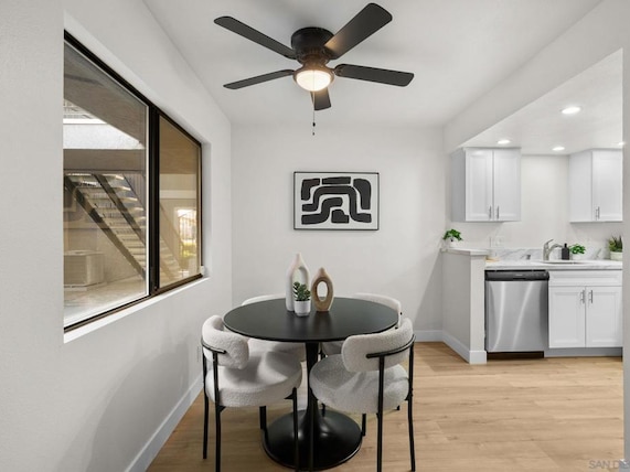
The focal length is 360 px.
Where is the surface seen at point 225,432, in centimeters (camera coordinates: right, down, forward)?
(-58, 128, 231)

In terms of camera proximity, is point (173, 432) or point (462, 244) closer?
point (173, 432)

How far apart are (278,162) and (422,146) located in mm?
1720

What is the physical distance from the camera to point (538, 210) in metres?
4.31

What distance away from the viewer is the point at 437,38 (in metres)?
2.28

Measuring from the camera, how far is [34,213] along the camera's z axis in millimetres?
1206

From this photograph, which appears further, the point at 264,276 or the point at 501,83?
the point at 264,276

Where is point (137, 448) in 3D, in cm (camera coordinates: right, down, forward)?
(-93, 112, 188)

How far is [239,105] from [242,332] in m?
2.45

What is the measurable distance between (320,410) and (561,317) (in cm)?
267

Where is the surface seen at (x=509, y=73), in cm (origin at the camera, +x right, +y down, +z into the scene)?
(153, -128, 278)

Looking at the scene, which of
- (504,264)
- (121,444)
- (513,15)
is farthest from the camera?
(504,264)

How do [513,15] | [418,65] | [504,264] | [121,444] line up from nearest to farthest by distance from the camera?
[121,444] → [513,15] → [418,65] → [504,264]

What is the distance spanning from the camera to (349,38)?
6.04 feet

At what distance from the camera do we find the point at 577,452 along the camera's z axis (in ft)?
6.88

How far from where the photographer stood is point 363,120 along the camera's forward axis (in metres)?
3.96

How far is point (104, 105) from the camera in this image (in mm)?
1814

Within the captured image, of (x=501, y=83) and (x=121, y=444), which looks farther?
(x=501, y=83)

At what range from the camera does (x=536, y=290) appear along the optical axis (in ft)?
11.7

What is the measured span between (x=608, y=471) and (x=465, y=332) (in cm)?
173

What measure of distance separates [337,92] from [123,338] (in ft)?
8.32

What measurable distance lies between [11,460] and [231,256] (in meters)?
3.05

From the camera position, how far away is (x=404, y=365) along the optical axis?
11.1ft
